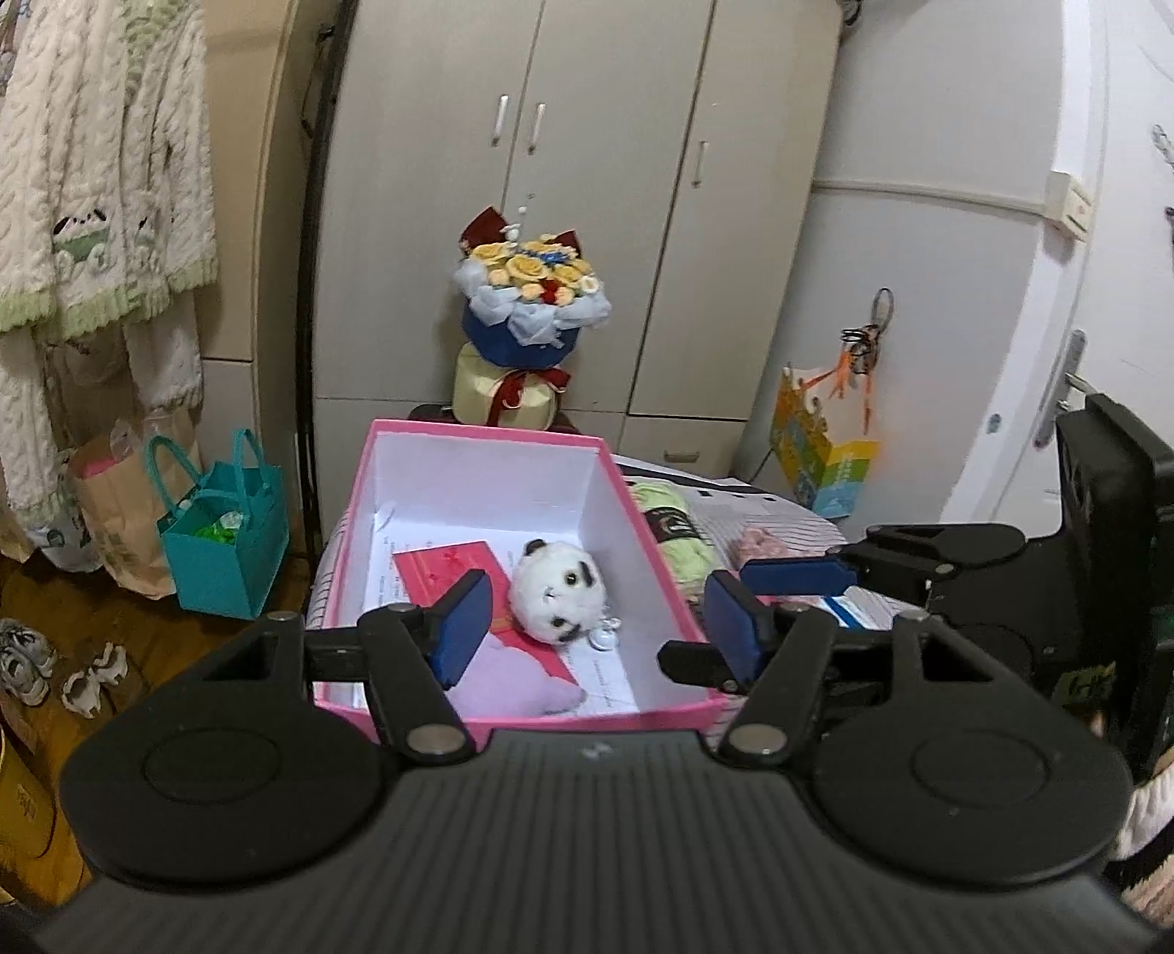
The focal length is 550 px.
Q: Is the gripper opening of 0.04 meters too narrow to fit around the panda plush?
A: Yes
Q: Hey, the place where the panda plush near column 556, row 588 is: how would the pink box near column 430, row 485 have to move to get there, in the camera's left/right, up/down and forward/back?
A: 0.121 meters to the right / 0.065 meters down / 0.104 meters back
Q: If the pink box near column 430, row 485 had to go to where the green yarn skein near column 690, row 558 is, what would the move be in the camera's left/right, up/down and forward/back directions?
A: 0.230 meters to the right / 0.061 meters down / 0.020 meters back
